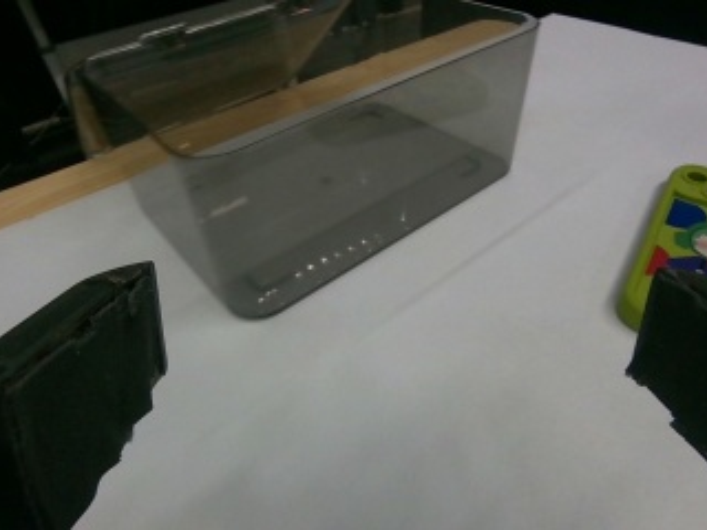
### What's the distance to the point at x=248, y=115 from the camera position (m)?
0.395

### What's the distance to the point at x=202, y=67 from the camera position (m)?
0.338

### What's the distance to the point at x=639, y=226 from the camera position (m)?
0.290

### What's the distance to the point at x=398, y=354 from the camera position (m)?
0.233

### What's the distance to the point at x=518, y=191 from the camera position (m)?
0.324

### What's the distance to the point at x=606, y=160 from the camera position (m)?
0.345

